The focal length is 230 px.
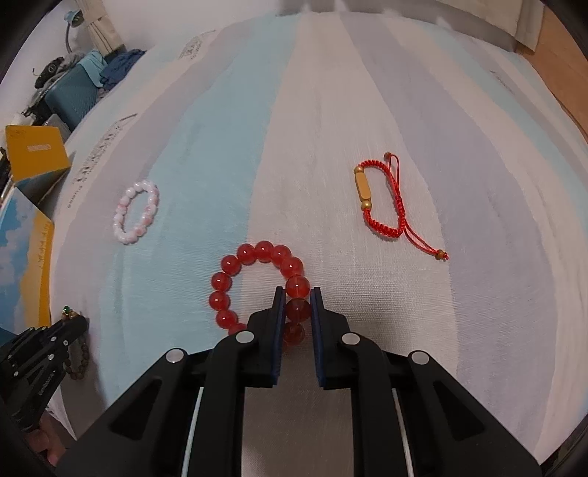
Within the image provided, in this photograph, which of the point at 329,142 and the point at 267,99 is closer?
the point at 329,142

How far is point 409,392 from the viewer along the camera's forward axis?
5.4cm

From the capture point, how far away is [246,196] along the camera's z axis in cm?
18.4

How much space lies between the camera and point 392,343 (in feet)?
0.40

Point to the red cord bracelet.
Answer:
[386, 198]

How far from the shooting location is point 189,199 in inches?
7.50

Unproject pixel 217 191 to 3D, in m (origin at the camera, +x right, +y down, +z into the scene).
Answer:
(-0.074, -0.042, 0.191)

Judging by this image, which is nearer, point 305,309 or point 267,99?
point 305,309

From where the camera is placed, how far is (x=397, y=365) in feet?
0.21

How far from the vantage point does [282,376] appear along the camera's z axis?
12.1cm

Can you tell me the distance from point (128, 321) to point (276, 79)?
1.256ft

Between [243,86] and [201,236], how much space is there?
0.934 feet

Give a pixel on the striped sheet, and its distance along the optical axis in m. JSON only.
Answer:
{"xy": [368, 92], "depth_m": 0.263}

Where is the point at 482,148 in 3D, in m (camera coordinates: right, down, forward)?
(0.228, -0.114, 0.197)

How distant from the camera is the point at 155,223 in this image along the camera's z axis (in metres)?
0.18

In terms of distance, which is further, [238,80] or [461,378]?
[238,80]

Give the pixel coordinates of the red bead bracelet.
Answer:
(257,286)

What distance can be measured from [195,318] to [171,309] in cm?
2.4

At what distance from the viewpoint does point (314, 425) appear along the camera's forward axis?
0.10m

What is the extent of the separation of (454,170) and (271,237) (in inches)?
7.46
